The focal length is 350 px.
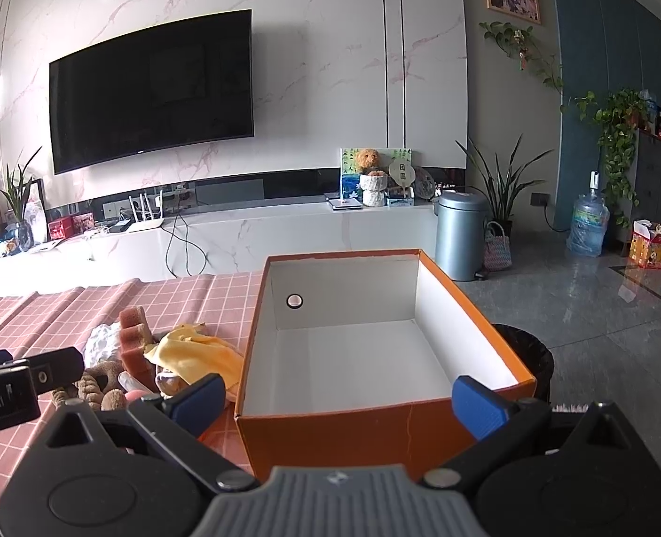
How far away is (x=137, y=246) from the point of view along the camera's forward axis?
1.600 metres

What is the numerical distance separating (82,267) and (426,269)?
6.100ft

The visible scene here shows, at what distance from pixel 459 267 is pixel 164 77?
69.29 inches

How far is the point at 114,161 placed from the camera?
166.4cm

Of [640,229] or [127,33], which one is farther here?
[640,229]

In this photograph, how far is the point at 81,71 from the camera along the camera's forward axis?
1339mm

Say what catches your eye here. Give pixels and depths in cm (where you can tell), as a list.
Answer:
- grey dustbin [461, 234]: 155.9 cm
- water jug [588, 224]
- black bin [529, 354]: 72.9 cm
- yellow cloth [195, 354]: 33.4 cm

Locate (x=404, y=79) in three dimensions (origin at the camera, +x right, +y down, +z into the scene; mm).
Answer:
(393, -1048, 1710)

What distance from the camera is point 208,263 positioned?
5.552 ft

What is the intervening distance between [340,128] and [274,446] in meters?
1.792

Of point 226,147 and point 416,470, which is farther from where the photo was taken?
point 226,147

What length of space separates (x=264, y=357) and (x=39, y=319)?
58.8cm

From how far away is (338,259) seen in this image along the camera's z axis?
1.565 ft

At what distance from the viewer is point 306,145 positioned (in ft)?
5.891

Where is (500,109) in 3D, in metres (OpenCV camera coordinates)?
(1.030, -0.996, 1.827)

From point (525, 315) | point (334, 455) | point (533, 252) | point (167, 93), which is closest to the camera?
point (334, 455)

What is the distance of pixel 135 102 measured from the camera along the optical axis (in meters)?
1.476

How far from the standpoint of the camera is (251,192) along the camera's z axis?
1858 mm
